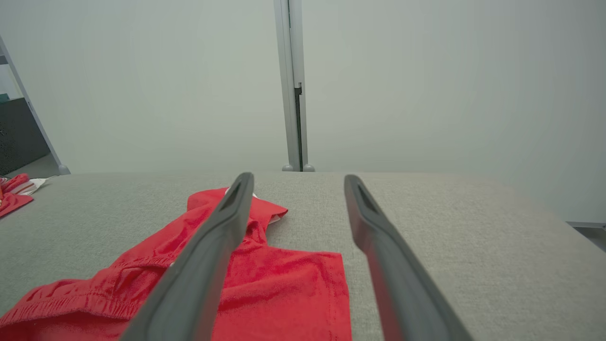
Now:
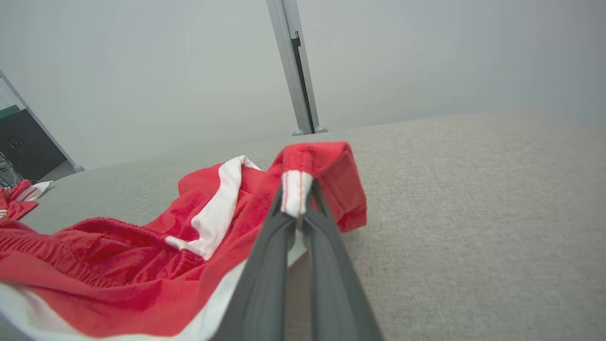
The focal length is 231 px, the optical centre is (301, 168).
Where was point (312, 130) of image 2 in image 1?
[301, 167]
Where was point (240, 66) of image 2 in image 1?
[246, 102]
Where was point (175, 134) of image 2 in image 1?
[172, 151]
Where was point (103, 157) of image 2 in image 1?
[93, 161]
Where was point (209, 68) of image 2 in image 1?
[218, 99]
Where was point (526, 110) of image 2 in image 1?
[476, 178]
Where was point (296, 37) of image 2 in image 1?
[299, 87]
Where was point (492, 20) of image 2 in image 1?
[459, 100]
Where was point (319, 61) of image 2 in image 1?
[316, 109]
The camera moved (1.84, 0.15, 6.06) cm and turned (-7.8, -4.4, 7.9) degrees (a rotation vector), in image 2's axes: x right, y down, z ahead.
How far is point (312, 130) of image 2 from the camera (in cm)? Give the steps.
Same point in image 1: (301, 167)
Lens distortion: small
Without the rotation = (301, 167) rotated by (7.8, 4.4, -7.9) degrees = (317, 134)
Shift in x = 317 - 312 = 5 px, too small to triangulate
Depth by eye ≈ 71.9 cm
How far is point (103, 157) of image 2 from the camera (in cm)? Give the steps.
Same point in image 1: (93, 161)
Lens distortion: too large to triangulate
Depth by eye ≈ 88.7 cm
